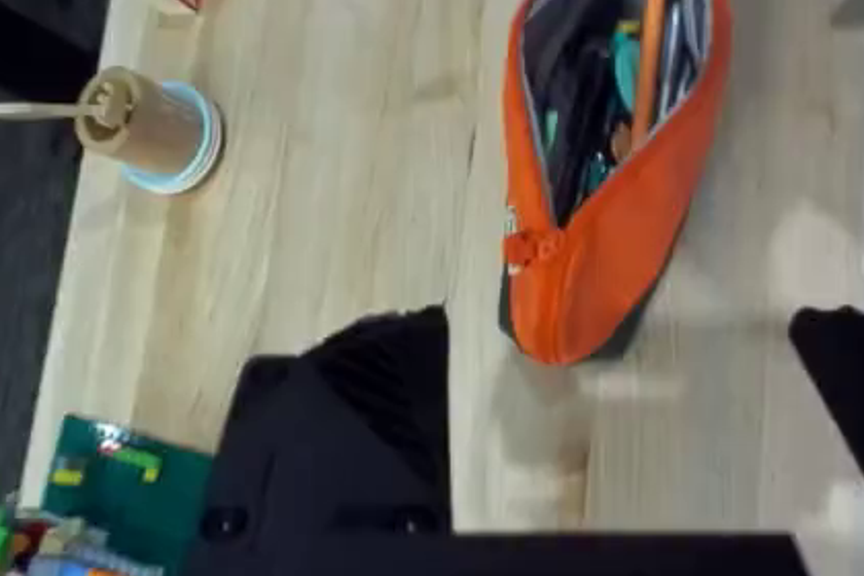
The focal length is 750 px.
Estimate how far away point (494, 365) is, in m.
0.456
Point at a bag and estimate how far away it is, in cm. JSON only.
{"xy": [620, 40], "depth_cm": 42.0}
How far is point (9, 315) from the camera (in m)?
1.717
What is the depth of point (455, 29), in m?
0.500
